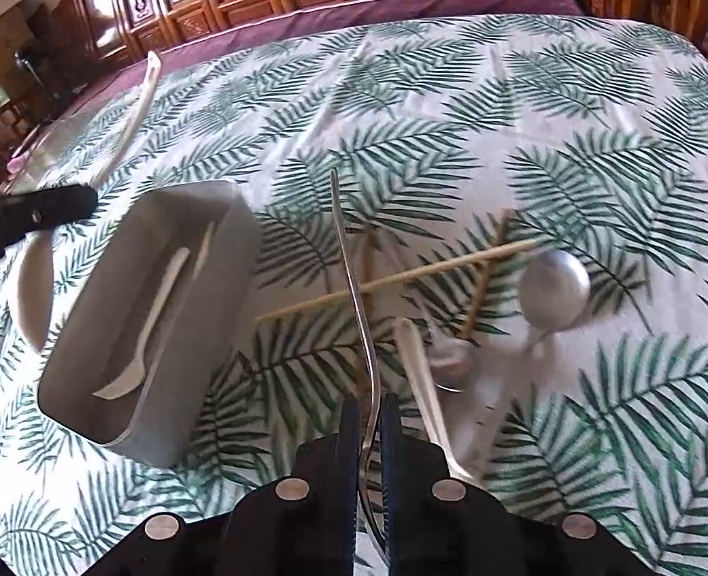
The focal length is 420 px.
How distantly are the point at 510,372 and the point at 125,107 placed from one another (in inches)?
31.83

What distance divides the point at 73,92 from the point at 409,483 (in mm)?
2100

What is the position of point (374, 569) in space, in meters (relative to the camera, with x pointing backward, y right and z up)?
(-0.177, 0.009, -0.141)

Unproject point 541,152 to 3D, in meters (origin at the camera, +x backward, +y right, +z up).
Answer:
(-0.312, 0.155, 0.114)

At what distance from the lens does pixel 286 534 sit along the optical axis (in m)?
0.070

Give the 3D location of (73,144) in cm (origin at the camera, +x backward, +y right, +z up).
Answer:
(-67.2, -56.6, 29.3)

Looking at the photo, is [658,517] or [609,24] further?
[609,24]

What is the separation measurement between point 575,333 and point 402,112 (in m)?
0.274

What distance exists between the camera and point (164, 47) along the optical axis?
1323mm

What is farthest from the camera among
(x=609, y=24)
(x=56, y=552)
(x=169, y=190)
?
(x=609, y=24)

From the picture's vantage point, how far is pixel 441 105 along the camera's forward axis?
0.385 metres

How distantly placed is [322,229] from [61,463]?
0.292 meters

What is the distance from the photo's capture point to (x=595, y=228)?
258 millimetres

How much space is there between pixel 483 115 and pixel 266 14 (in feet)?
3.854

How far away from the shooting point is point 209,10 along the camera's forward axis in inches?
46.67

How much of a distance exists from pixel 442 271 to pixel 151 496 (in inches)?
9.67

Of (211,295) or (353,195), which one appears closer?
(211,295)

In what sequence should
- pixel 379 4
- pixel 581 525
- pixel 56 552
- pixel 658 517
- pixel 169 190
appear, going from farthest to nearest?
pixel 379 4 > pixel 169 190 > pixel 56 552 > pixel 658 517 > pixel 581 525

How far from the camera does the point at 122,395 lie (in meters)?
0.279

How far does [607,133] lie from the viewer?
0.310m

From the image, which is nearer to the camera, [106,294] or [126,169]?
[106,294]

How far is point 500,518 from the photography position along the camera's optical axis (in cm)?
6.9

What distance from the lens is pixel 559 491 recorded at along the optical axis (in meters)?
0.175
